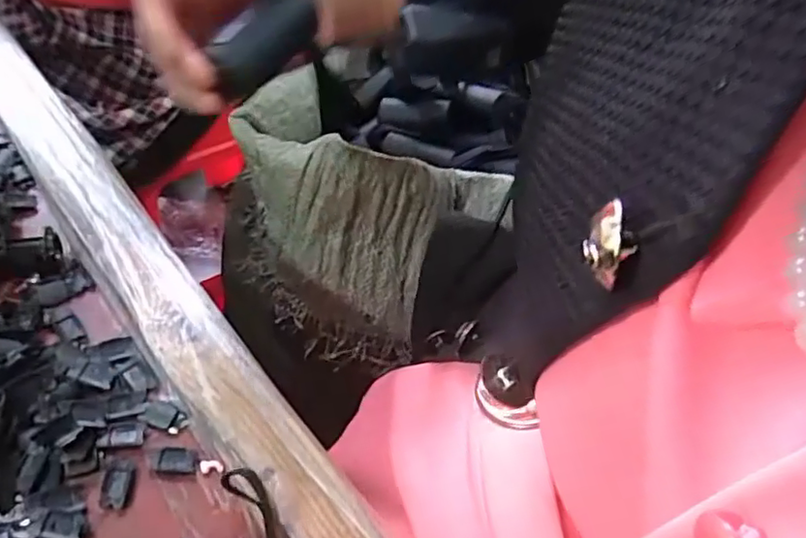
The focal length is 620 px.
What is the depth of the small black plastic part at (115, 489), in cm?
30.0
